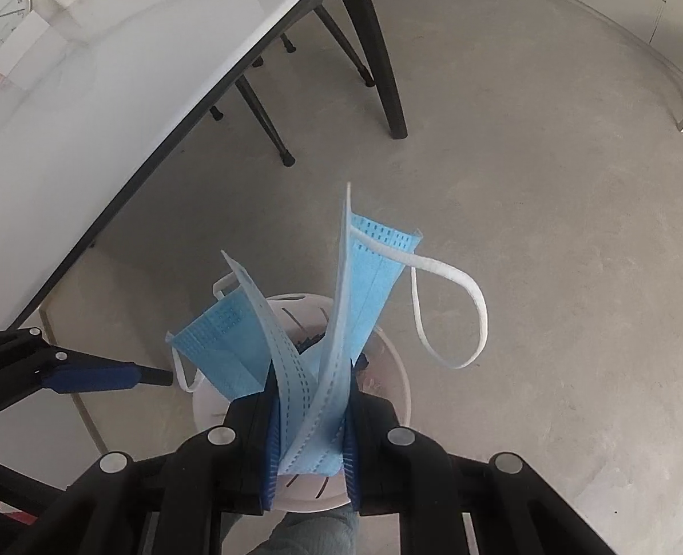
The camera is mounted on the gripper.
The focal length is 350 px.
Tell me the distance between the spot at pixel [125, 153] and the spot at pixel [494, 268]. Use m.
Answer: Around 0.861 m, point to point.
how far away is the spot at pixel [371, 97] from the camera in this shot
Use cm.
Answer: Depth: 107.3 cm.
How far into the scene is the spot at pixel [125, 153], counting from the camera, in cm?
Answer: Roughly 23.6 cm from the viewpoint.
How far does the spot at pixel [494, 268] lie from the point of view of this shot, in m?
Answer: 0.870 m.
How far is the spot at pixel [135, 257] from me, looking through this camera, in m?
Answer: Looks like 1.103 m.
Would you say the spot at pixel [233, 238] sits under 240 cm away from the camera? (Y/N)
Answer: Y.
